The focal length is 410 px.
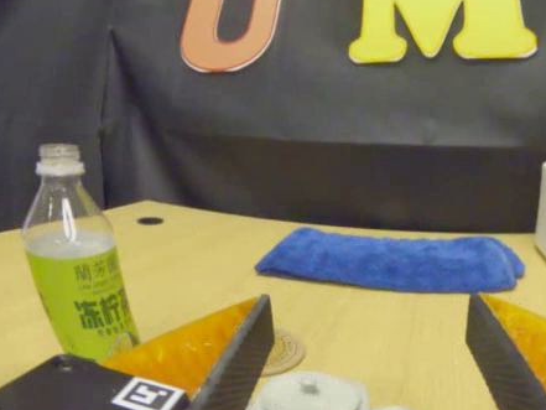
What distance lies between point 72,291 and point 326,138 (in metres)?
0.598

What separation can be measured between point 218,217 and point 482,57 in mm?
614

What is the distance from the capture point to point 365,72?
0.675m

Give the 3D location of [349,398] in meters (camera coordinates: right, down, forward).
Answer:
(0.032, 0.110, 0.180)

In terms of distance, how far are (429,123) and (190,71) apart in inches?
22.10

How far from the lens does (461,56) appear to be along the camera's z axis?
57.7cm

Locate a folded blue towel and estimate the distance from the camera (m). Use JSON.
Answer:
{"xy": [389, 258], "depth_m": 0.529}

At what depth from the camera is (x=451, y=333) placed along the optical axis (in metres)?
0.339

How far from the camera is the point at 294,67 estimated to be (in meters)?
0.749

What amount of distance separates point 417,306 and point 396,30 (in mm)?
529

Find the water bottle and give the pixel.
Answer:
(77, 273)

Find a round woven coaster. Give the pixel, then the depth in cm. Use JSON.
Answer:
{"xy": [286, 351], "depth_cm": 33.5}

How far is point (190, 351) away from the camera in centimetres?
11.6

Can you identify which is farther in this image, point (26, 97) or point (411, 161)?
point (26, 97)

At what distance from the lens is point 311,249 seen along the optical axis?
22.93 inches

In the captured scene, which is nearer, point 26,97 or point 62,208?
point 62,208

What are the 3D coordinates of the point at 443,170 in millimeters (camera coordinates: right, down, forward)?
(281, -63, 629)

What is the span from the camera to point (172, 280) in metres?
0.509

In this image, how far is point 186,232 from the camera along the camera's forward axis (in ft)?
2.428

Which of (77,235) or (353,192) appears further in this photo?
(353,192)
